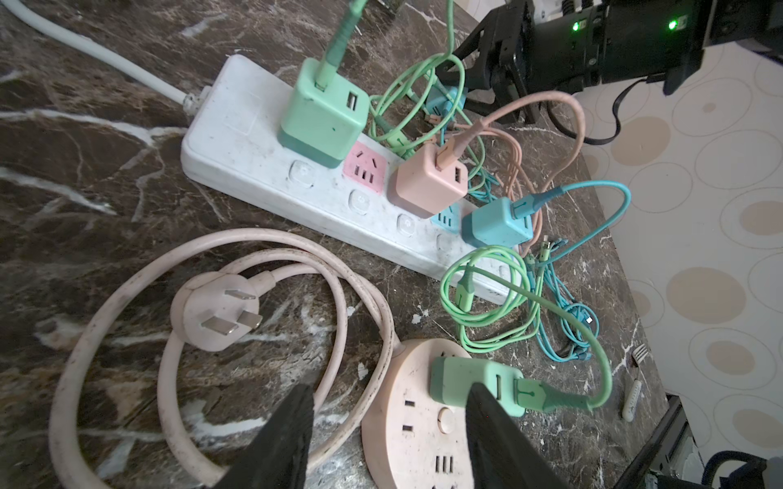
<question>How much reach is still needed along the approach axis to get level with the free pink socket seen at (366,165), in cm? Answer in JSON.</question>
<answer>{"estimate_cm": 14.8}</answer>
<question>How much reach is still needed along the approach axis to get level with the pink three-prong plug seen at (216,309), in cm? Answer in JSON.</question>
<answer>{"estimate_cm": 4.5}</answer>
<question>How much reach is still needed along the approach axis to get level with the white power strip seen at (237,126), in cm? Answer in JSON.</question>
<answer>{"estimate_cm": 10.8}</answer>
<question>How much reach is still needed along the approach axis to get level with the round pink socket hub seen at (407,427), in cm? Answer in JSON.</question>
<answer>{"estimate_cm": 4.2}</answer>
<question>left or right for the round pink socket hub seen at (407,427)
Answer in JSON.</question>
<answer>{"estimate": "right"}</answer>
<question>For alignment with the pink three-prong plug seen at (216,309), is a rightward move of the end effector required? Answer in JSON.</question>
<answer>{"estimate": false}</answer>
